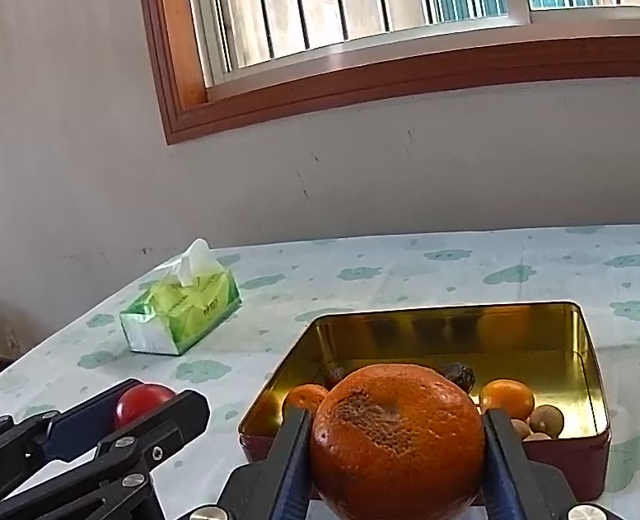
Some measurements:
<question>i need the depth for the spot at pixel (623, 241)
Measure in millimeters.</question>
<answer>592</answer>
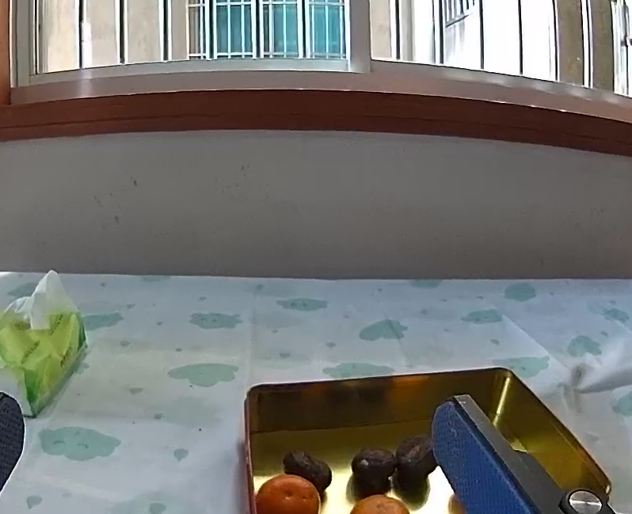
<question>i need the depth for the spot at pixel (235, 391)
Measure in millimeters.</question>
<answer>443</answer>
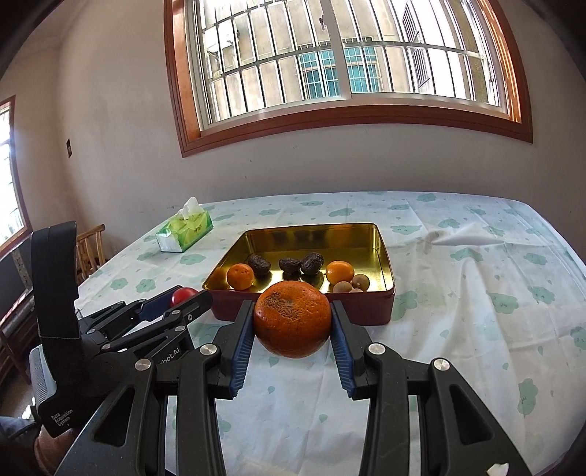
<question>i need the depth for the spot at pixel (355, 76)
Measure in millimeters.</question>
<answer>723</answer>
